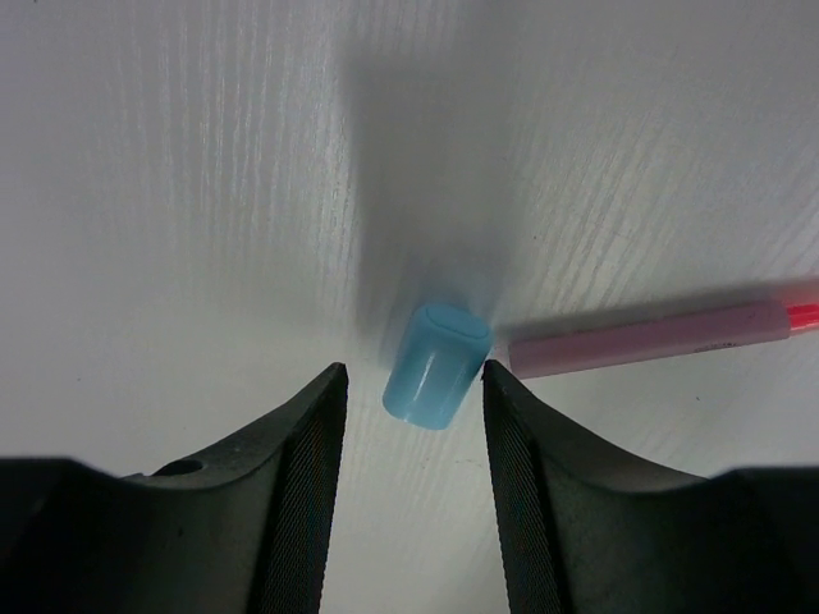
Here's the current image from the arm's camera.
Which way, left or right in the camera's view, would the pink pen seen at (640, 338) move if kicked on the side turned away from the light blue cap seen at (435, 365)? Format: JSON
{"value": "left"}
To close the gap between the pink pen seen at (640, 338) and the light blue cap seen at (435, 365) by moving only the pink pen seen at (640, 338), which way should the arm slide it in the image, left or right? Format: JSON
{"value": "left"}
